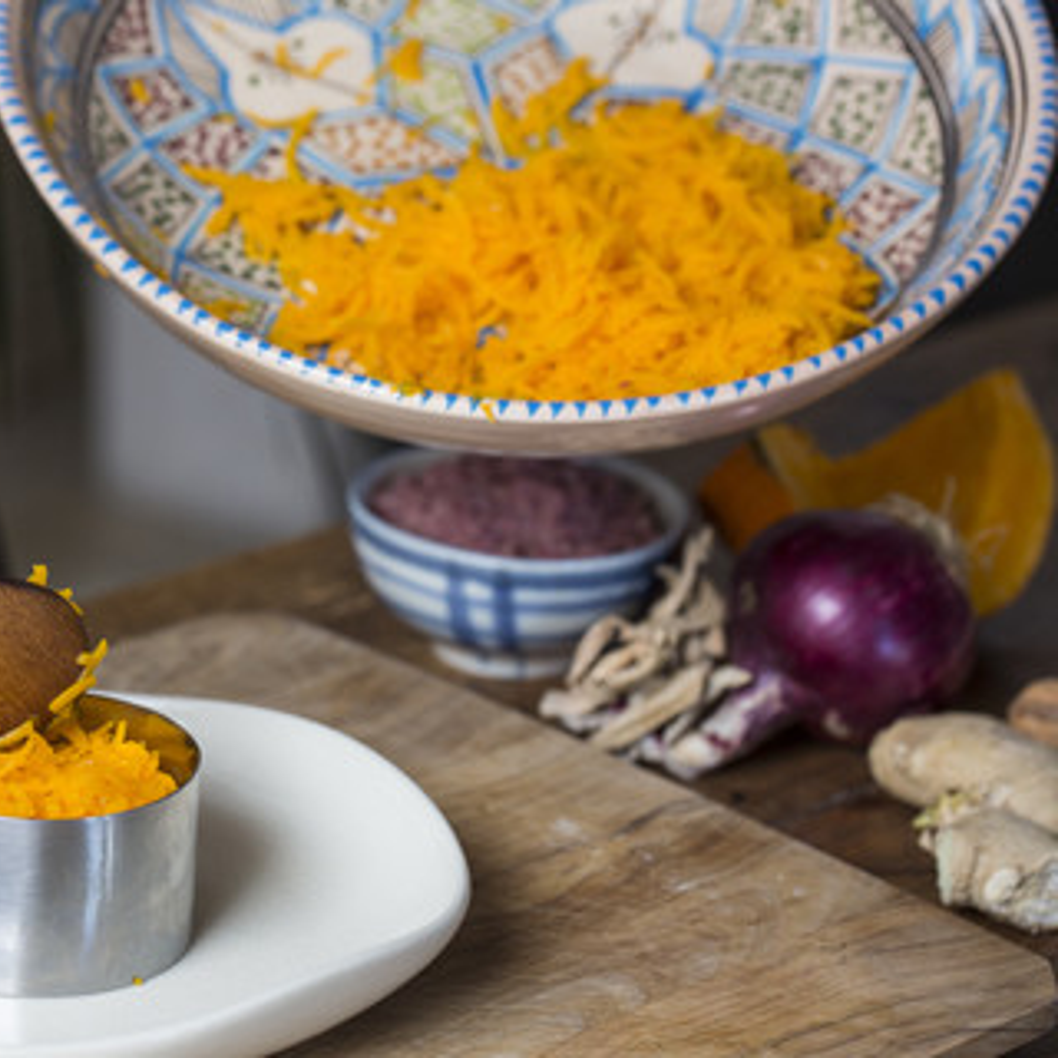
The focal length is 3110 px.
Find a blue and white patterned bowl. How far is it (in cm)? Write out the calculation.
Position in the image: (497, 586)
Opposite edges: (365, 576), (652, 583)
Apparent span = sqrt((652 - 365)^2 + (583 - 576)^2) = 287 px
Actual span: about 10.5 cm
Depth = focal length * actual span / apparent span = 3110 * 10.5 / 287 = 113.8 cm
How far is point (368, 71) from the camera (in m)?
1.187
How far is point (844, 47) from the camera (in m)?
1.167
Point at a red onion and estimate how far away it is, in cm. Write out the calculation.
Position in the image: (838, 633)
Opposite edges: (676, 748), (940, 557)
Apparent span = sqrt((940 - 676)^2 + (748 - 557)^2) = 326 px
Actual span: about 11.5 cm
Depth = focal length * actual span / apparent span = 3110 * 11.5 / 326 = 109.7 cm
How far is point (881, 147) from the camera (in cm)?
115.4
